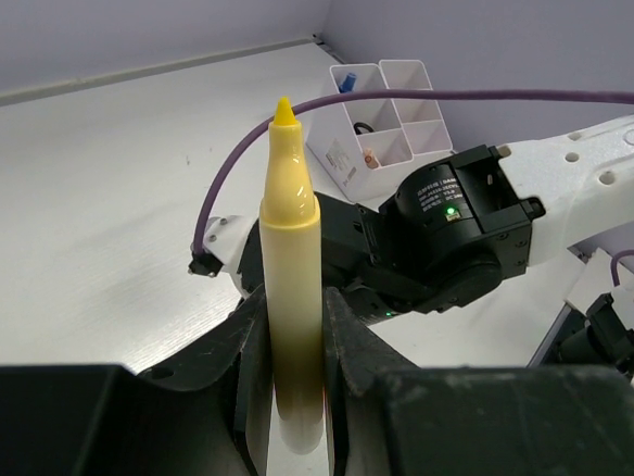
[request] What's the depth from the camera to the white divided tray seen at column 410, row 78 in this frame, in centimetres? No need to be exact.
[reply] 72
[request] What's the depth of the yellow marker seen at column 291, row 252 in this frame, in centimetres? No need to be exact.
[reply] 10
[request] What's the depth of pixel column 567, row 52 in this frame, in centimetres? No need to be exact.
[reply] 68
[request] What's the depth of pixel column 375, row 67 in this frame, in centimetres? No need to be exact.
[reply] 65
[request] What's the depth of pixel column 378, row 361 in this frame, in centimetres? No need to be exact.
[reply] 8
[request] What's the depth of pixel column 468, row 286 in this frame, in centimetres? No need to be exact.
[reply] 25
